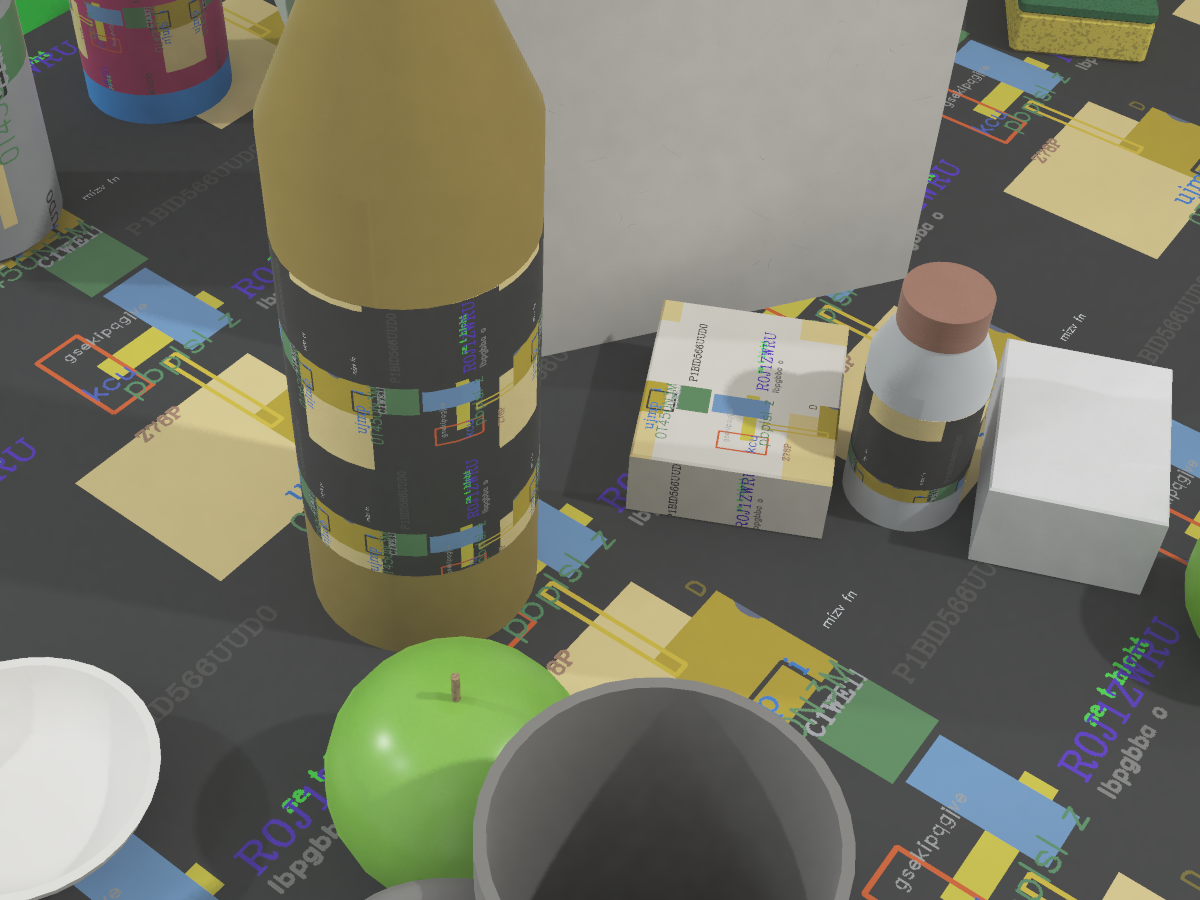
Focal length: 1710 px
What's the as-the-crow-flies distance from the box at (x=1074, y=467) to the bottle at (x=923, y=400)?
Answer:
It's about 6.1 cm.
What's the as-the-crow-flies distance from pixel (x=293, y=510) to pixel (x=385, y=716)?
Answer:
It's about 15.3 cm.
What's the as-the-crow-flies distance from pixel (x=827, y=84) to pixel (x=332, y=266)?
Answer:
It's about 23.8 cm.
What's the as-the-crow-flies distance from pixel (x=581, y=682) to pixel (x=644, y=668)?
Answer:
It's about 2.1 cm.
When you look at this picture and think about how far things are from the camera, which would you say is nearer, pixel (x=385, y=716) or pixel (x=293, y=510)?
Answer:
Pixel (x=385, y=716) is the nearer one.
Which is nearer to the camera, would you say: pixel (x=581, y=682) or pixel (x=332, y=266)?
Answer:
Pretty sure it's pixel (x=332, y=266).
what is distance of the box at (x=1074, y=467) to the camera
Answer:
Looks like 57.4 cm.
